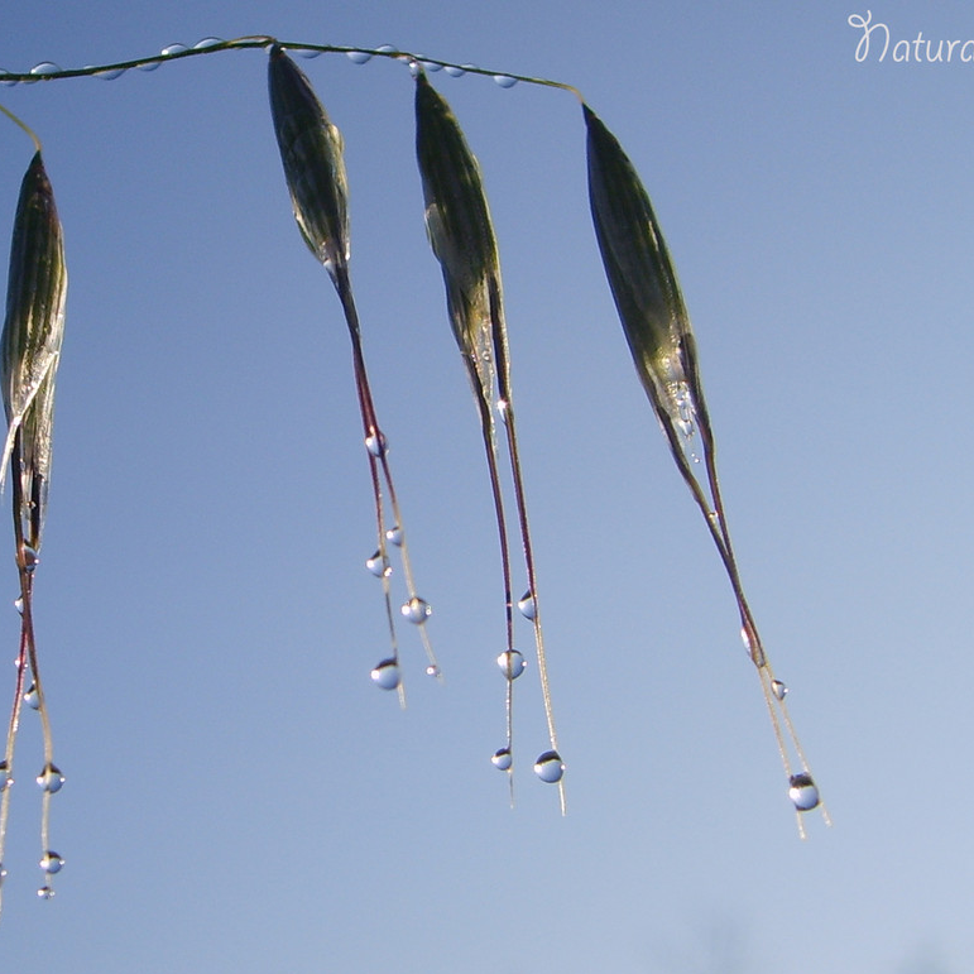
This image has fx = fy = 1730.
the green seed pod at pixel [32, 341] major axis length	1.0in.
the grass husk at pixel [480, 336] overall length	2.0in.
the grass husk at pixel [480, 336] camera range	4.4in.
